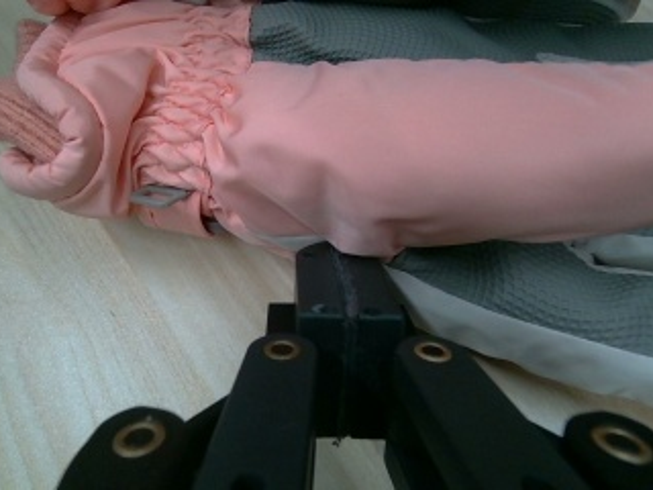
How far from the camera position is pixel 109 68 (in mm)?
88

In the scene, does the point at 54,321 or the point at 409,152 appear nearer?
the point at 409,152

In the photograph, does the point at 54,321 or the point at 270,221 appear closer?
the point at 270,221

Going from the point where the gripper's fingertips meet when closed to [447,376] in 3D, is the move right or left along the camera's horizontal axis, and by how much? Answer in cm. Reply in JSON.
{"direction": "right", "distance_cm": 1.7}

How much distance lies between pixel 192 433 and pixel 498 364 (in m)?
0.066

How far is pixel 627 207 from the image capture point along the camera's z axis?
7.1 centimetres

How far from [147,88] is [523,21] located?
0.124 metres

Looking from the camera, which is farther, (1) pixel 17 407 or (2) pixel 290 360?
(1) pixel 17 407

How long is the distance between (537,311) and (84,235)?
4.84 inches

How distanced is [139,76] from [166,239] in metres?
0.053

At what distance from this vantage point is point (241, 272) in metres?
0.125

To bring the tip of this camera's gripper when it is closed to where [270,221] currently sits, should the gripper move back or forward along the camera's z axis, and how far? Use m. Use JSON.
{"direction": "back", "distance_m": 0.022}

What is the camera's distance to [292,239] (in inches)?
3.73

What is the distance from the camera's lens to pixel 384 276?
0.081m

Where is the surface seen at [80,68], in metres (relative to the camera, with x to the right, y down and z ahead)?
(-0.051, -0.037, 0.087)

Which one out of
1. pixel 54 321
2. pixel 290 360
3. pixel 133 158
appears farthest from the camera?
pixel 54 321

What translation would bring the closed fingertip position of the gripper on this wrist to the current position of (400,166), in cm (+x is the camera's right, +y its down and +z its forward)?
(1.4, -2.1, -3.2)

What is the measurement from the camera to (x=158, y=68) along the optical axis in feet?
0.306

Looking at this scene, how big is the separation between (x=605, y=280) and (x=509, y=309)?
2.0 cm

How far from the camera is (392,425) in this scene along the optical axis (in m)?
0.071

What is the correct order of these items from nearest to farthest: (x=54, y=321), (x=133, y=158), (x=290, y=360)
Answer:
(x=290, y=360) < (x=133, y=158) < (x=54, y=321)

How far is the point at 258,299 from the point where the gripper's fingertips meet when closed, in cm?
2.1

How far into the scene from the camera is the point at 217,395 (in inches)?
4.27

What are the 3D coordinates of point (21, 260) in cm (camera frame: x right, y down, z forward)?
(-9.3, 0.5, 12.7)

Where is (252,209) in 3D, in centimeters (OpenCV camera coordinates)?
(-1.5, -0.7, 8.8)

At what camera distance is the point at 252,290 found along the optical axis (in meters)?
0.122

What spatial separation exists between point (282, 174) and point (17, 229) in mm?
106
